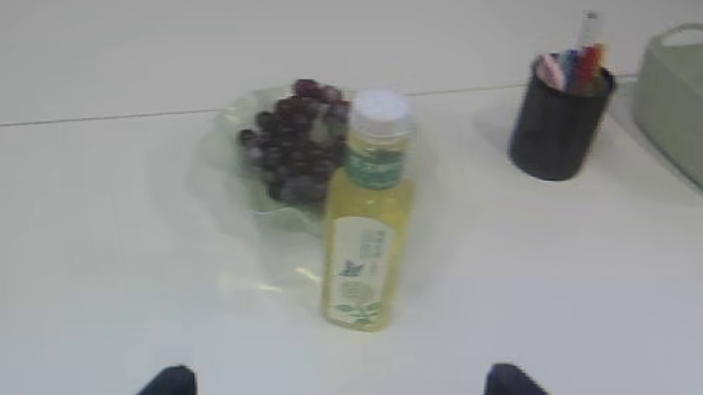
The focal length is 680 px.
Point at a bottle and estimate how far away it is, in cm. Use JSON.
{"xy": [371, 192], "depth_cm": 46.8}
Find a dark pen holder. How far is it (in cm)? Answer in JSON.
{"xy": [556, 125], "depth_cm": 68.5}
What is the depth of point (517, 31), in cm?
95.5
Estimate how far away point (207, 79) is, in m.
0.817
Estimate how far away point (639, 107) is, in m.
0.799
